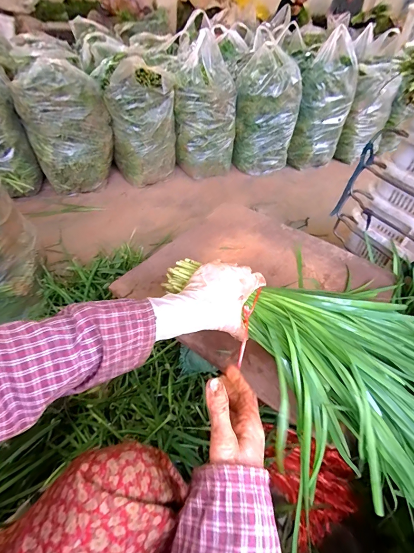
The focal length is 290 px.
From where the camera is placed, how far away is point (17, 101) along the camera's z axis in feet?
3.62

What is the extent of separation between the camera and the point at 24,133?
118.8cm

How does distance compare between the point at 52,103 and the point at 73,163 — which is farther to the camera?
the point at 73,163

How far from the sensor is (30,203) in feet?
4.36

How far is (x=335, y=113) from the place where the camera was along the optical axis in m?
1.56

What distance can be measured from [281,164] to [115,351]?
1596 millimetres

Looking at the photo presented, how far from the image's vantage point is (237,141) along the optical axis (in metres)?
1.55

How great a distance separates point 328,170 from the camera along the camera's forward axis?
172.6 cm

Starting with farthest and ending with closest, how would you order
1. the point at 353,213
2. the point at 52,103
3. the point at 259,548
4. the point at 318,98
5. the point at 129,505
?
the point at 318,98, the point at 52,103, the point at 353,213, the point at 129,505, the point at 259,548

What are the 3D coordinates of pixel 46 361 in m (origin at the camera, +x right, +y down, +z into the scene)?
(-0.154, 0.081, 0.272)

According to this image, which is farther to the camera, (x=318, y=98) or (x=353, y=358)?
(x=318, y=98)

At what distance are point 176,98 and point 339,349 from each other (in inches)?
52.79

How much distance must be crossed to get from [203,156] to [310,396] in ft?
4.47

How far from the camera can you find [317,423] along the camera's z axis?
1.106 ft

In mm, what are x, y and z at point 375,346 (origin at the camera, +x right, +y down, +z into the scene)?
(199, 83, 344)

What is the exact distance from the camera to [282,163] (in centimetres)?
163.2

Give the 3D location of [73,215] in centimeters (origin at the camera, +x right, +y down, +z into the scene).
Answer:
(-60.1, -27.2, 128.4)

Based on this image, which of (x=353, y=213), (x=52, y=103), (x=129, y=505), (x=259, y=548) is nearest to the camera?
(x=259, y=548)

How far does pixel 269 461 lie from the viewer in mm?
633

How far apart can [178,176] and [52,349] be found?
4.574ft

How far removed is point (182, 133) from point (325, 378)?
1.38m

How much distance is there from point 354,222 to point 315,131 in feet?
3.39

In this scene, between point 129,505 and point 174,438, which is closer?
point 129,505
